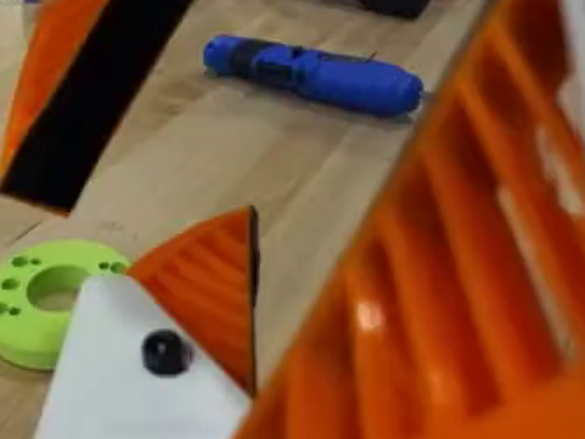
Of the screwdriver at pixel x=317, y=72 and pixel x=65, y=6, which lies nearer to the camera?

Closer: pixel x=65, y=6

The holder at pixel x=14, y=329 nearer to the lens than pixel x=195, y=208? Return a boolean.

True

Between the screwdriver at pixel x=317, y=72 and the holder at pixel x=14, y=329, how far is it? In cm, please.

~35 centimeters

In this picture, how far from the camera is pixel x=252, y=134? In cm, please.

Depth: 55 centimeters.

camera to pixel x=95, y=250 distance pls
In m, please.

I'd estimate 0.39 meters.

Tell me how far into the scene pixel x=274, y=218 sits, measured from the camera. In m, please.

The camera is 0.46 meters from pixel x=274, y=218.

